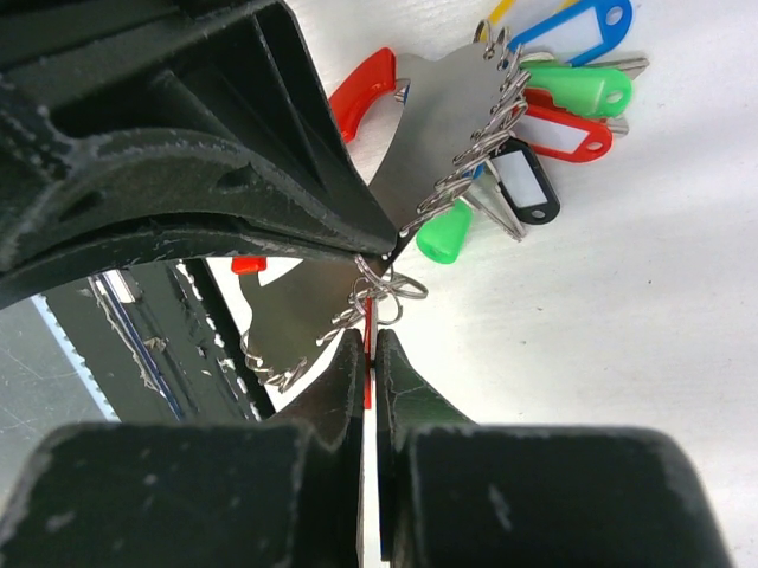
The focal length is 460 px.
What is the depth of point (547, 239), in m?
0.214
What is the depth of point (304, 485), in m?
0.035
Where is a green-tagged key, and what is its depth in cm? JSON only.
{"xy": [590, 91], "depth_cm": 18.0}
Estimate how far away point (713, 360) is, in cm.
22.0
